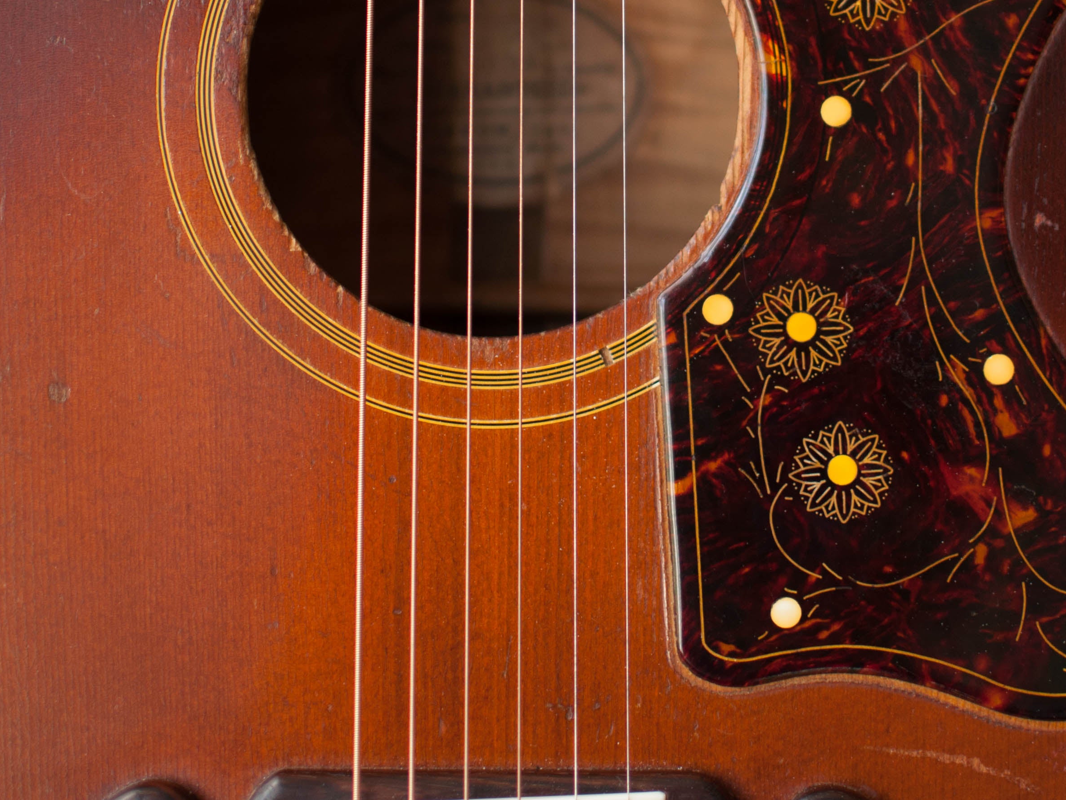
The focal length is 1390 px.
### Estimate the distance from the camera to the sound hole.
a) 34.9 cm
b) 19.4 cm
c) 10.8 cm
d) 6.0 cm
a

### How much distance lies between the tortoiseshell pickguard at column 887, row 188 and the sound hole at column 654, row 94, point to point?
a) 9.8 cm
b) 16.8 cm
a

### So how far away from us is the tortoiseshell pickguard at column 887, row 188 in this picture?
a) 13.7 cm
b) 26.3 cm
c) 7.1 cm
b

